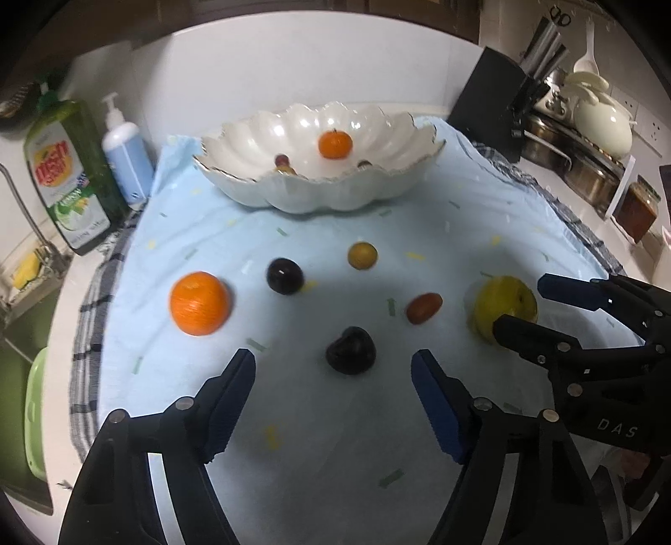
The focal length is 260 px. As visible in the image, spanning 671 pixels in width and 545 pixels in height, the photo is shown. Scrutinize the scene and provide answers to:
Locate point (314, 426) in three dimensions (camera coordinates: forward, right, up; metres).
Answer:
(0.129, -0.010, -0.080)

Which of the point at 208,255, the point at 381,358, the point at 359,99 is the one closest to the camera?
the point at 381,358

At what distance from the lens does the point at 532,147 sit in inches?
15.47

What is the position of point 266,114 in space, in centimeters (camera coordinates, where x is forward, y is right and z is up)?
(32.7, -10.3, 26.5)

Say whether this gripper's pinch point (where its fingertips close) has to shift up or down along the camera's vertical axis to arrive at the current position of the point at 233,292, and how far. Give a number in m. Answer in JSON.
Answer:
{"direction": "up", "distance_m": 0.029}

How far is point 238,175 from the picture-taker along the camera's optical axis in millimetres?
283

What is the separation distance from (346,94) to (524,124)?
360mm

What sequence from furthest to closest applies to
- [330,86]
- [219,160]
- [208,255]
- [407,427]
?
1. [330,86]
2. [219,160]
3. [208,255]
4. [407,427]

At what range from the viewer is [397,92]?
1.295 ft

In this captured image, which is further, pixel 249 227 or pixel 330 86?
pixel 330 86

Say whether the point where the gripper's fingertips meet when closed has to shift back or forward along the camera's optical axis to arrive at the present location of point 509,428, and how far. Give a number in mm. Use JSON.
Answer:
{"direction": "back", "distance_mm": 74}

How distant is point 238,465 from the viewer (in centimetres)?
11.2

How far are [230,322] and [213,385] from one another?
0.323 feet

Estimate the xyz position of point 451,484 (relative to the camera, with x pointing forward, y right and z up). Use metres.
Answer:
(0.102, 0.068, -0.113)

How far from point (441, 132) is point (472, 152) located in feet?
0.23

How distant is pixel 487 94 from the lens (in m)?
0.32

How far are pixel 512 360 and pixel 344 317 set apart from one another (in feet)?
0.42

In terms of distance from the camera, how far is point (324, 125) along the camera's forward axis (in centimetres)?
35.0

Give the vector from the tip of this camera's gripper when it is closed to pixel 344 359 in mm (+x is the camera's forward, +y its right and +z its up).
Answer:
(9, 7, -7)

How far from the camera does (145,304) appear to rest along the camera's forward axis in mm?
179

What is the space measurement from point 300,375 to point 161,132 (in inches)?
15.90

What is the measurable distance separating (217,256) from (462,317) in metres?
0.21

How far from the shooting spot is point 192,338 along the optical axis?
0.16 meters

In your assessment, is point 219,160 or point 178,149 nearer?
point 219,160

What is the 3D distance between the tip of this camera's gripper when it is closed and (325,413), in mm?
39

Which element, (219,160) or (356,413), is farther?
(219,160)

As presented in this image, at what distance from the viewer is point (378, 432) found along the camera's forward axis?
0.13 m
